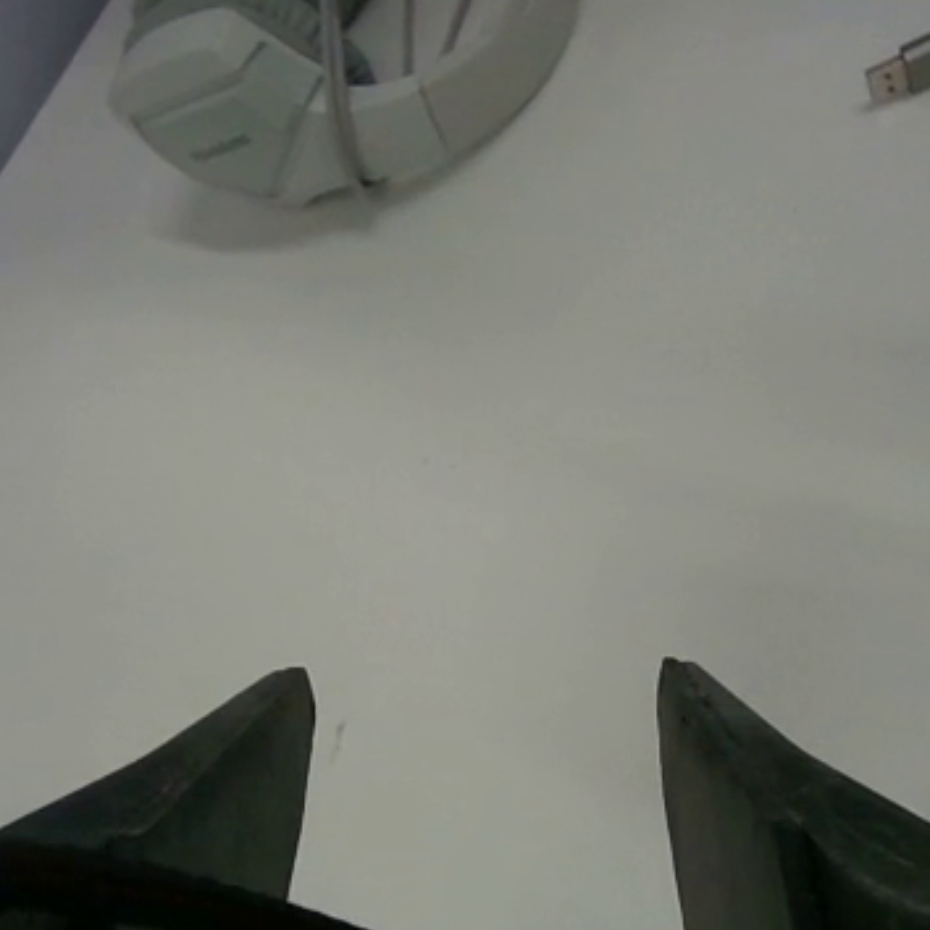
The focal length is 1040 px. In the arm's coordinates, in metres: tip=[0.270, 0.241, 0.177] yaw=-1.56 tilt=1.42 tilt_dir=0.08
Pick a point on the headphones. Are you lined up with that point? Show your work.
Headphones: at (227, 88)
Spot straight below the gripper: (766, 897)
Gap right in the image ≈ -0.144 m
Gap up in the image ≈ 0.301 m
Image right, in the arm's axes = (cos(yaw), sin(yaw)) = (cos(-1.56), sin(-1.56)) = (0.011, -1.000)
Image up, in the arm's axes = (-sin(yaw), cos(yaw)) = (1.000, 0.011)
Move = gap right × image right + gap up × image up = -0.144 × (0.011, -1.000) + 0.301 × (1.000, 0.011) = (0.299, 0.147) m
Goal = tip + move = (0.270, 0.241) + (0.299, 0.147) = (0.569, 0.388) m
Distance to move = √(0.299² + 0.147²) = 0.333 m
Lined up (within 0.02 m)? 0.333 ≥ 0.02, so no
